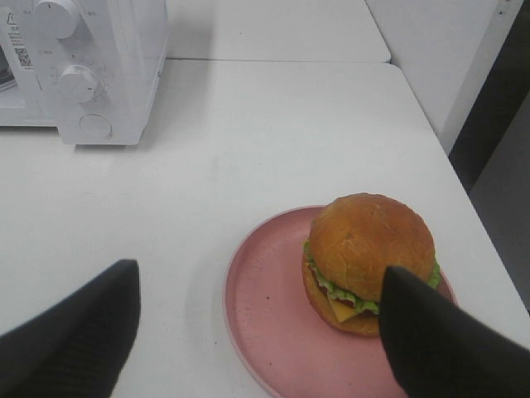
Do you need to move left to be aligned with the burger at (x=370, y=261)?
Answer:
No.
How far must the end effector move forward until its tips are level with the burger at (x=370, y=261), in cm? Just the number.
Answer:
16.9
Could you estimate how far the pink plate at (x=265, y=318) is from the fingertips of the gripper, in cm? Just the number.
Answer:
26.4
